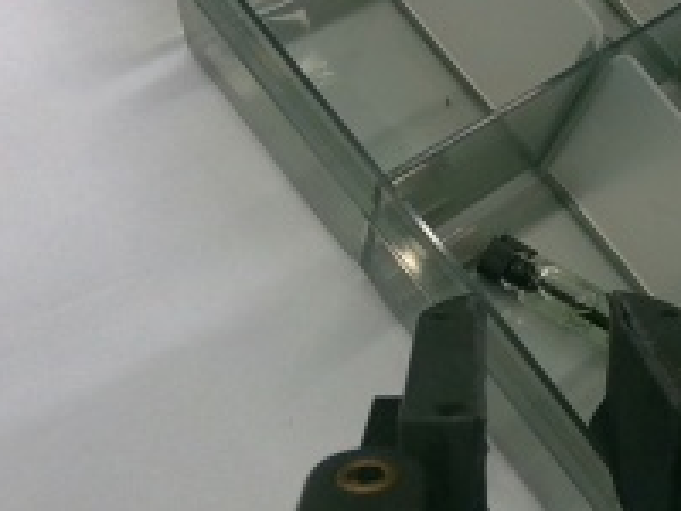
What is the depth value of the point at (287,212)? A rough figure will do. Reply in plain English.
Roughly 16 cm.
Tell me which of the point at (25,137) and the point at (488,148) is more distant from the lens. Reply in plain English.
The point at (25,137) is deeper.
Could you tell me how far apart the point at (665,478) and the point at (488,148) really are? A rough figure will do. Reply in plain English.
My estimate is 7 cm.
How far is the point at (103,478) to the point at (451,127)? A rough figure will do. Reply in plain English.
Around 10 cm, point to point.
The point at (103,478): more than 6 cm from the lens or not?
yes
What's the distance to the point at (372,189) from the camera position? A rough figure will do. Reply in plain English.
Roughly 11 cm.
